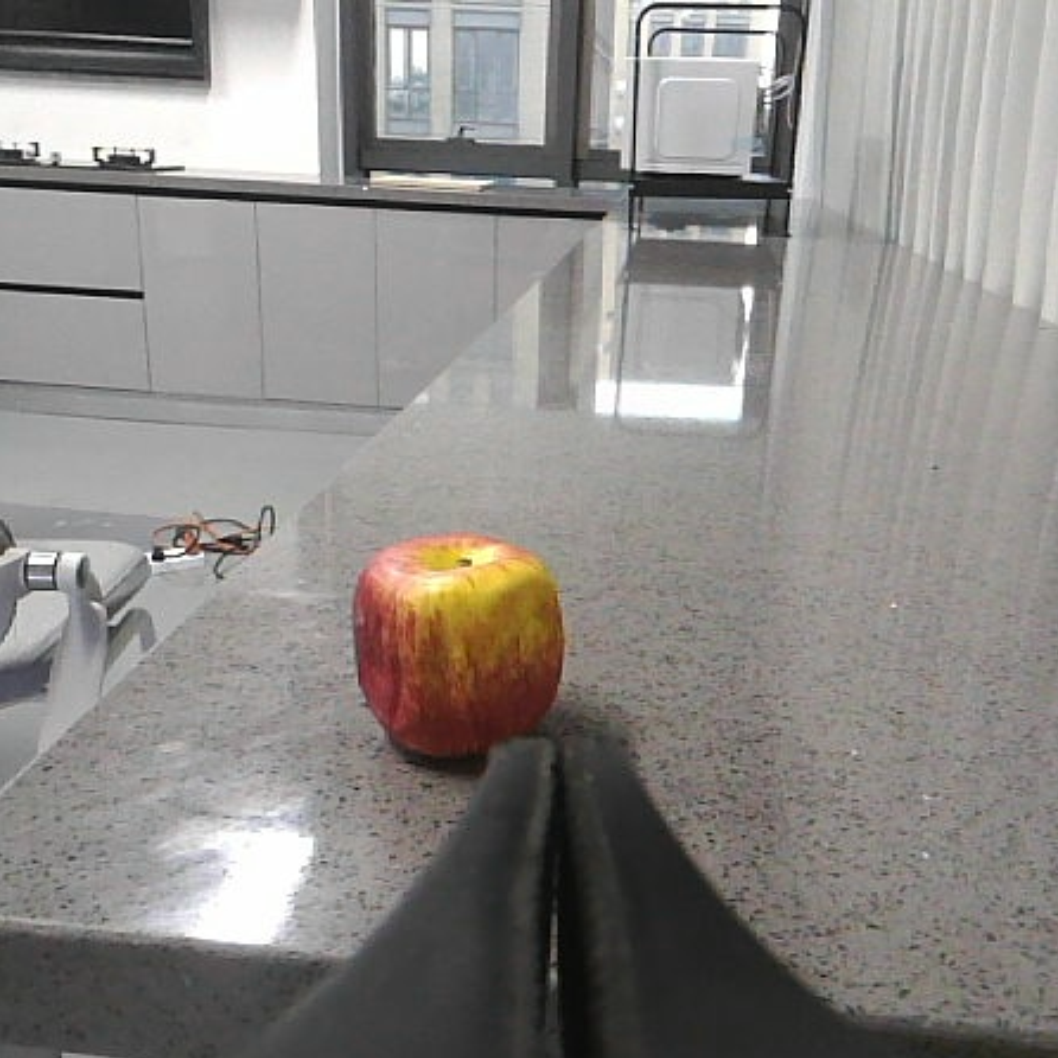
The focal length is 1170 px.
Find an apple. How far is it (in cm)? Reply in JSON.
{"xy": [459, 644], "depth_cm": 36.6}
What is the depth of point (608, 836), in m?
0.097
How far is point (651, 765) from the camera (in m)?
0.394
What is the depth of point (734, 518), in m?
0.657
